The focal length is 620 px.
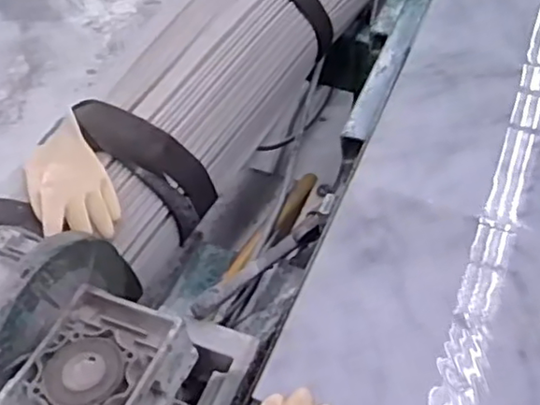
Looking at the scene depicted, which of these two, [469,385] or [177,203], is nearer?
[469,385]

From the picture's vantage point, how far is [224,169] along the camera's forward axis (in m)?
1.042

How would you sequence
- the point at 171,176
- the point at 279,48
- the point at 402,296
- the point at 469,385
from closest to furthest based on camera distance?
the point at 469,385
the point at 402,296
the point at 171,176
the point at 279,48

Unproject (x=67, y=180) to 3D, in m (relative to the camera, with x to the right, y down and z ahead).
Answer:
(-0.279, -0.029, 0.912)

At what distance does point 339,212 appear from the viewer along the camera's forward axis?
772 mm

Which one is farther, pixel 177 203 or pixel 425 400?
pixel 177 203

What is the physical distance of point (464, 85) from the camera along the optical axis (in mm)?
880

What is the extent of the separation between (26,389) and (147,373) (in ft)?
0.359

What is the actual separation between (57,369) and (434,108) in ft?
1.884

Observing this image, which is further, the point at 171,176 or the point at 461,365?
the point at 171,176

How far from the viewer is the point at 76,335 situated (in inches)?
24.84

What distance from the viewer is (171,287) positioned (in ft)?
3.375

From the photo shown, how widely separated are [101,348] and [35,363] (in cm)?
6.2

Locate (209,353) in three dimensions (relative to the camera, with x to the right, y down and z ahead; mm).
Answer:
(-67, 174, 723)

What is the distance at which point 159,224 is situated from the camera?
3.110 feet

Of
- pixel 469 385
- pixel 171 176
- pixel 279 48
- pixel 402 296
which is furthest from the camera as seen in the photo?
pixel 279 48

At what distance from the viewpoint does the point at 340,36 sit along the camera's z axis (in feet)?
3.945

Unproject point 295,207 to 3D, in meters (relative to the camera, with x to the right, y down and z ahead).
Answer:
(0.053, 0.010, 1.189)

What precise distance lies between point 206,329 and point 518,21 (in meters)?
0.685

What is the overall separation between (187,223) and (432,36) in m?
0.485

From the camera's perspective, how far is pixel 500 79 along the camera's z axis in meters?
0.885

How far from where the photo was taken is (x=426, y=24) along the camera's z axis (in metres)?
0.986

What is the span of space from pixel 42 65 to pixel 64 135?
1.297 m
